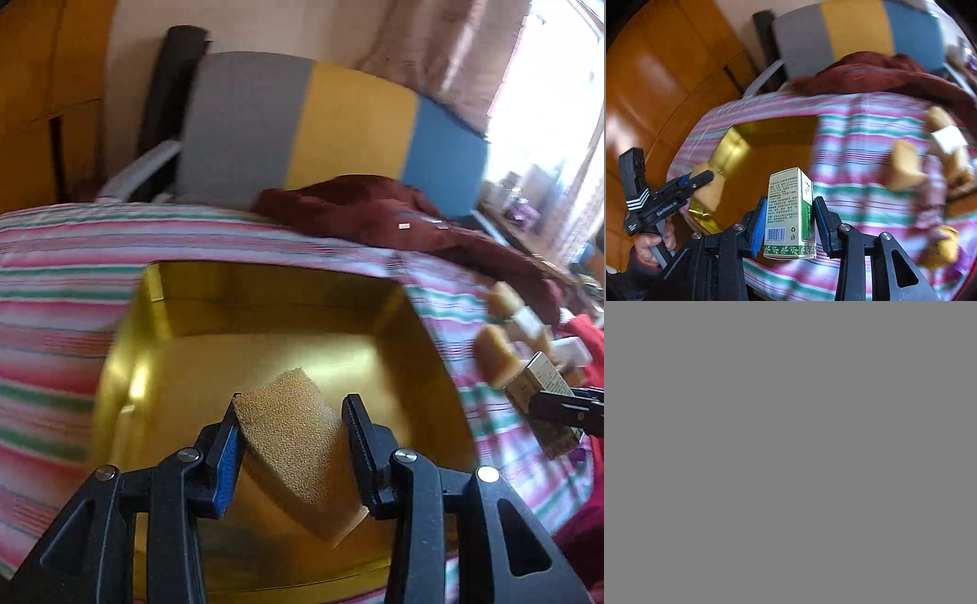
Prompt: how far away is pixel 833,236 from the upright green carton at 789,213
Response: 37 millimeters

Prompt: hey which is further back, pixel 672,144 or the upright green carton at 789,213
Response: Pixel 672,144

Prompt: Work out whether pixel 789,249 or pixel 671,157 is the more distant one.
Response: Pixel 671,157

